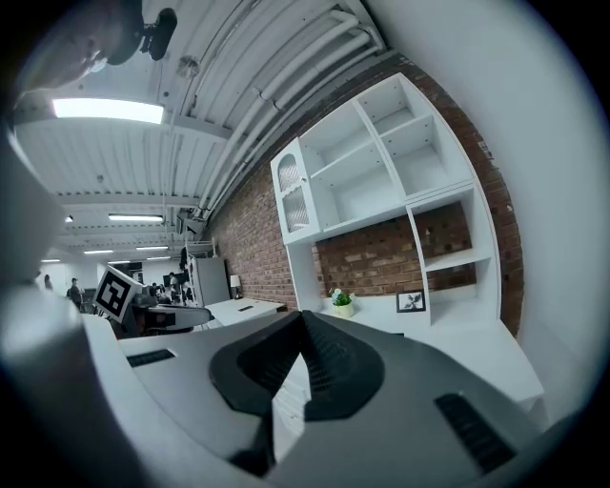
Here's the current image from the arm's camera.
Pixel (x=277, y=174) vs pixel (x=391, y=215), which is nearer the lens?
The closer one is pixel (x=391, y=215).
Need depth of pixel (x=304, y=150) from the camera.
Pixel (x=304, y=150) sits about 80.9 centimetres away.
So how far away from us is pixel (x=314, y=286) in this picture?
It's roughly 99.0 centimetres from the lens.
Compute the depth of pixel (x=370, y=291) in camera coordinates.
It's about 85.2 centimetres away.
